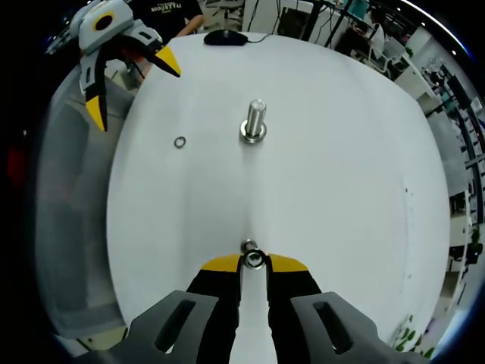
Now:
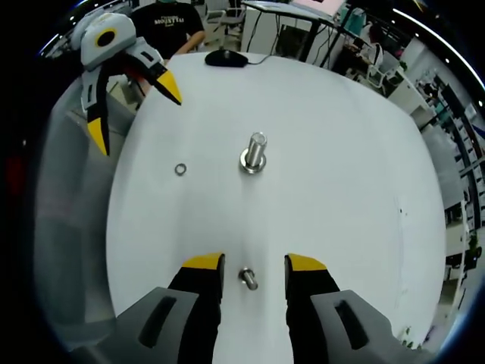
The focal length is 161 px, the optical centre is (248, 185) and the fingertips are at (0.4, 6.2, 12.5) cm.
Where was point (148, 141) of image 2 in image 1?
[147, 119]
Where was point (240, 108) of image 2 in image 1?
[240, 82]
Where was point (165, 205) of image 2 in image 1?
[165, 178]
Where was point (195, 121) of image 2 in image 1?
[195, 96]
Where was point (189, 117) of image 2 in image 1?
[188, 94]
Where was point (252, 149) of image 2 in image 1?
[252, 117]
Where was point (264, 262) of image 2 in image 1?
[267, 238]
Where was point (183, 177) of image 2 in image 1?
[183, 150]
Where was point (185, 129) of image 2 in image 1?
[184, 104]
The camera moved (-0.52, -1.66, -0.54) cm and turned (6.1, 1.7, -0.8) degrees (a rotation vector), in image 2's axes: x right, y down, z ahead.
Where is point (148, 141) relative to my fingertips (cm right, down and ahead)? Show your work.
Match in image 1: (147, 119)
Lens distortion: too large to triangulate
Estimated depth ≈ 22.7 cm
Right of the camera ≈ -16.9 cm
Down from the camera ≈ -7.5 cm
Offset = (right, down, depth) - fingertips = (-16.9, -7.5, 22.7) - (0.4, 6.2, 12.5) = (-17.3, -13.7, 10.2) cm
Between the fingers? no
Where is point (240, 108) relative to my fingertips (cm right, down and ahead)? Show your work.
Match in image 1: (240, 82)
Lens distortion: too large to triangulate
Estimated depth ≈ 27.0 cm
Right of the camera ≈ -1.4 cm
Down from the camera ≈ -14.2 cm
Offset = (right, down, depth) - fingertips = (-1.4, -14.2, 27.0) - (0.4, 6.2, 12.5) = (-1.8, -20.4, 14.5) cm
Between the fingers? no
